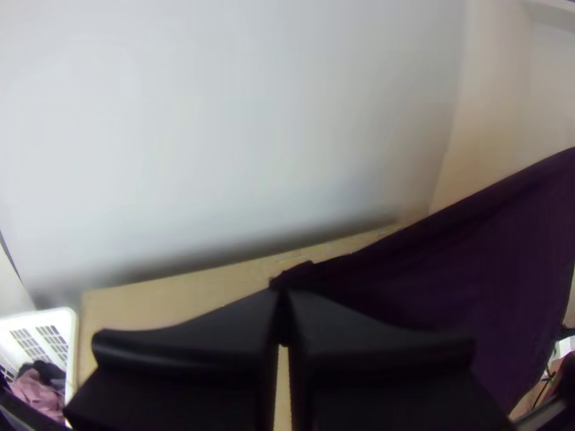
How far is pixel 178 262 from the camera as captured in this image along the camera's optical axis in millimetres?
874

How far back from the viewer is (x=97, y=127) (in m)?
0.570

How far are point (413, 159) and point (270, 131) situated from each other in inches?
22.87

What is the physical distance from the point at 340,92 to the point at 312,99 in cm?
9.2

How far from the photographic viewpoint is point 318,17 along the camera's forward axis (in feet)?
1.972

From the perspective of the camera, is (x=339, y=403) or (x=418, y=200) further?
(x=418, y=200)

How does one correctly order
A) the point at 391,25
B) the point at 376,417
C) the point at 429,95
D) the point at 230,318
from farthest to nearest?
the point at 429,95
the point at 391,25
the point at 230,318
the point at 376,417

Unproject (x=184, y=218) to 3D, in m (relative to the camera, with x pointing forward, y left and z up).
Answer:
(0.802, 0.313, -0.008)

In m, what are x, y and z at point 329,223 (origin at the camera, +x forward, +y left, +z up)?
(1.011, -0.155, -0.028)

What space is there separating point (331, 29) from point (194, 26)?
36.5cm

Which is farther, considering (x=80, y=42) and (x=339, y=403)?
(x=80, y=42)

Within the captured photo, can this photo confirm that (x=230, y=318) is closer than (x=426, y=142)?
Yes

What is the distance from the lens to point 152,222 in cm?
76.9

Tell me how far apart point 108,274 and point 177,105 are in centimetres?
61.7

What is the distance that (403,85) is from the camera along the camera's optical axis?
2.581 feet

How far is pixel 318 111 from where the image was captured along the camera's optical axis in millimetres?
758

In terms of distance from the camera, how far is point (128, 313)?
0.541 metres

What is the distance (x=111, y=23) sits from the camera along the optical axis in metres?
0.444

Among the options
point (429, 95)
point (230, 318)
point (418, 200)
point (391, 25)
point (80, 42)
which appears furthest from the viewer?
point (418, 200)

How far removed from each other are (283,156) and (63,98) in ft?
2.179

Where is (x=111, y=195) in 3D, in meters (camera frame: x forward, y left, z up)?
(0.678, 0.507, 0.061)

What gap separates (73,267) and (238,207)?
636 mm

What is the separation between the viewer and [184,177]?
2.418 feet
